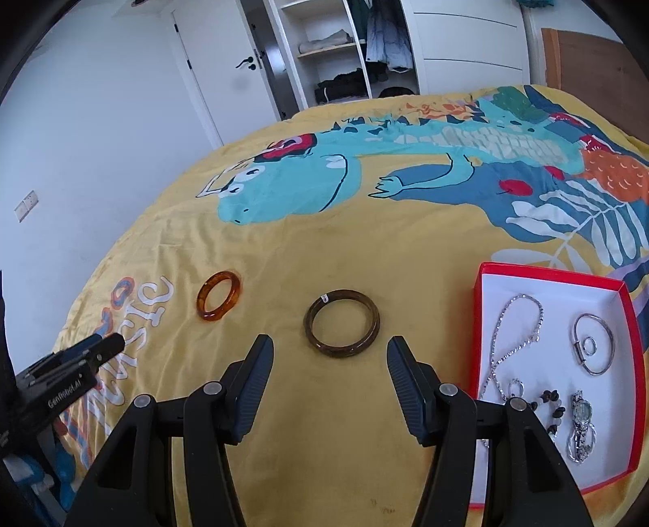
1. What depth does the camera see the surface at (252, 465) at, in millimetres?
164
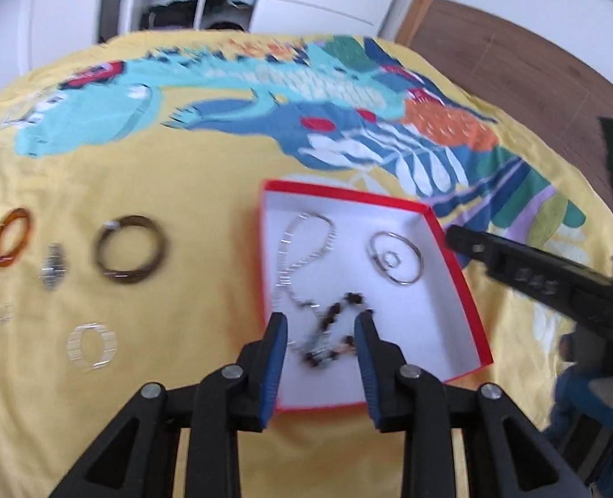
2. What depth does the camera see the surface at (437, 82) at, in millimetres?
675
